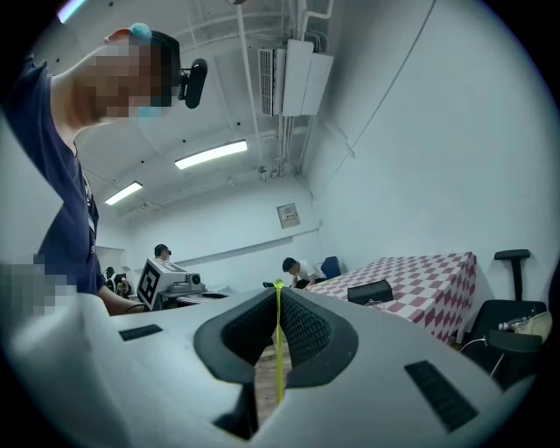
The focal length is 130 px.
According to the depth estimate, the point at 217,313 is 0.07 m from the camera.
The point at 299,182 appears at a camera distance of 3.42 m.
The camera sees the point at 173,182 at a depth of 2.72 m.
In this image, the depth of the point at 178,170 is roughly 2.46 m.
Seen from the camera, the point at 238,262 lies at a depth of 3.01 m.
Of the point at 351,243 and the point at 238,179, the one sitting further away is the point at 238,179.
